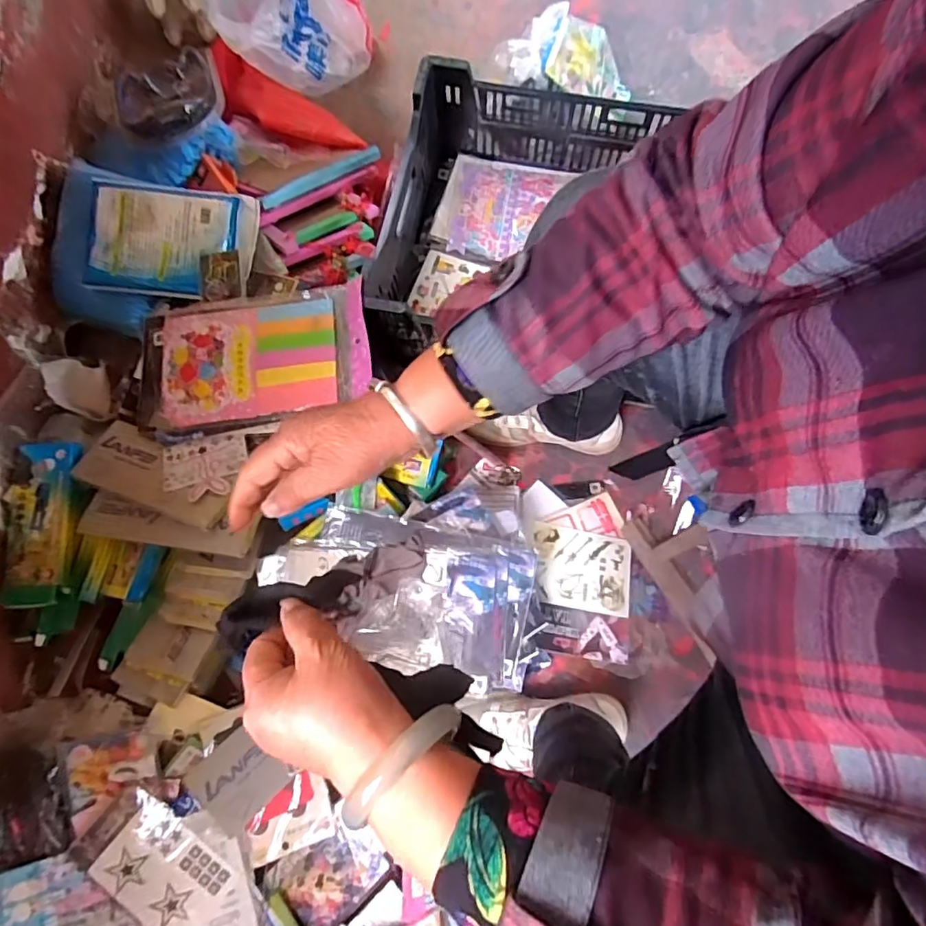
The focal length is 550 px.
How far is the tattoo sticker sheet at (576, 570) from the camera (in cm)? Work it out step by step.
Opposite edges: (536, 570), (631, 570)
Actual span ≈ 13.1 cm
Span in pixels = 631 − 536 = 95 px
Distance from the camera = focal length × actual span / span in pixels = 550 × 13.1 / 95 = 75.8 cm
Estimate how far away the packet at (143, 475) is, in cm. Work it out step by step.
Opposite edges: (91, 445), (225, 512)
Actual span ≈ 18.4 cm
Span in pixels = √((225 − 91)² + (512 − 445)²) = 150 px
Distance from the camera = focal length × actual span / span in pixels = 550 × 18.4 / 150 = 67.5 cm
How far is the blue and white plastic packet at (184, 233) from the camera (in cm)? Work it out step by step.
Opposite edges: (92, 233), (255, 251)
Actual span ≈ 22.2 cm
Span in pixels = √((255 − 92)² + (251 − 233)²) = 164 px
Distance from the camera = focal length × actual span / span in pixels = 550 × 22.2 / 164 = 74.5 cm
